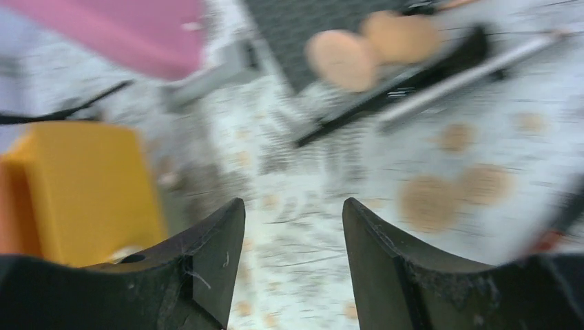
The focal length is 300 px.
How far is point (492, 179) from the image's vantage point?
0.685ft

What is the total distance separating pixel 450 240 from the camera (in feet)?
0.739

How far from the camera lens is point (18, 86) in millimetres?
679

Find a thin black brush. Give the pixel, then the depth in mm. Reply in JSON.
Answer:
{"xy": [392, 86], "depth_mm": 236}

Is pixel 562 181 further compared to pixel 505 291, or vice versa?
pixel 562 181

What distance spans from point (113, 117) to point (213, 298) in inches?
18.60

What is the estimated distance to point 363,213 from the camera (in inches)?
4.59

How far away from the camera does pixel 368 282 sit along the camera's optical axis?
9.9 centimetres

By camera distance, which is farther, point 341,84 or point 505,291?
point 341,84

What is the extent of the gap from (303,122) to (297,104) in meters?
0.020

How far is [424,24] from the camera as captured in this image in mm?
202

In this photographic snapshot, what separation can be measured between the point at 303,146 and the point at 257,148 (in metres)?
0.058

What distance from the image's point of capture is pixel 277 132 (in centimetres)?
30.3

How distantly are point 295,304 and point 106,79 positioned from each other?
44.7cm

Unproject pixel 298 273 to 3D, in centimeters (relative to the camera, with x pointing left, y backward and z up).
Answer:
(-0.4, -30.0, -10.7)

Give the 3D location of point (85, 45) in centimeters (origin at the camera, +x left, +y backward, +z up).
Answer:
(21.6, -30.4, 12.7)

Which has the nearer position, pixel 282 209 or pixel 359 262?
pixel 359 262

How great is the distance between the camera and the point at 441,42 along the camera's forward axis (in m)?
0.220
